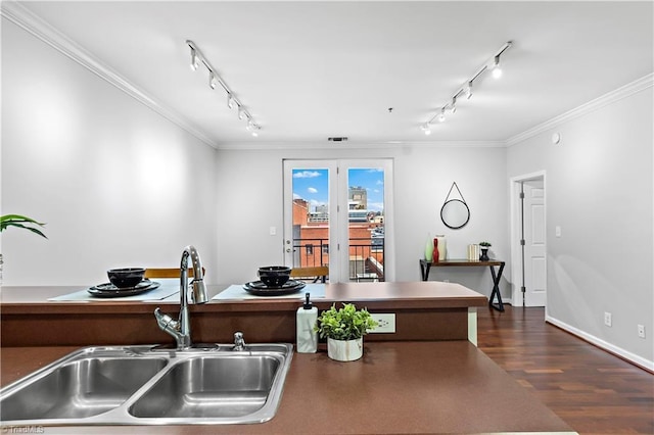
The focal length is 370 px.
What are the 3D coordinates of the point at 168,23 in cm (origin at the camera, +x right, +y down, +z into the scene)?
(-94, -114, 216)

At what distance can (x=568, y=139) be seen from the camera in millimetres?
4160

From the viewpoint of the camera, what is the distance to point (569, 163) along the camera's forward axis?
4.13m

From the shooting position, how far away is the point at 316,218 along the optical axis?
222 inches

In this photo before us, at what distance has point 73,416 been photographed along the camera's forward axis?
115 cm

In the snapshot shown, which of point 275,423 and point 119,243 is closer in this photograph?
point 275,423

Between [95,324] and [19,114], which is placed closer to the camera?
[95,324]

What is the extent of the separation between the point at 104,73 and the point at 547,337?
16.0 ft

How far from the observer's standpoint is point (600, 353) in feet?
11.5

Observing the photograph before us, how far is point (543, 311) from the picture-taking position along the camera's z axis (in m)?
5.13

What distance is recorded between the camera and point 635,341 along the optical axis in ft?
10.7

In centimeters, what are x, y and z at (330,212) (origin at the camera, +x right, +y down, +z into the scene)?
(5, -7, 560)

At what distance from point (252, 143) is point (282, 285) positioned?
442 cm

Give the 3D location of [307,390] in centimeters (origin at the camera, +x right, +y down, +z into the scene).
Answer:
(-5, 45, 95)

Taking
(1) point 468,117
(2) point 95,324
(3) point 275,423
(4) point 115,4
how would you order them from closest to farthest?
1. (3) point 275,423
2. (2) point 95,324
3. (4) point 115,4
4. (1) point 468,117

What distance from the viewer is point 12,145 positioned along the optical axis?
6.45 feet

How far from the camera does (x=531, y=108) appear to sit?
395cm

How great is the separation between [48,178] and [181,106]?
1.75 metres

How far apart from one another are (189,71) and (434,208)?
13.2 feet

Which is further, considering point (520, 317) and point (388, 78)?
point (520, 317)

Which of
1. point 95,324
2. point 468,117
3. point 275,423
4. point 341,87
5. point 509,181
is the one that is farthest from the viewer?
point 509,181

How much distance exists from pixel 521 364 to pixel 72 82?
4151 millimetres

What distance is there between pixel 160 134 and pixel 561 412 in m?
4.07
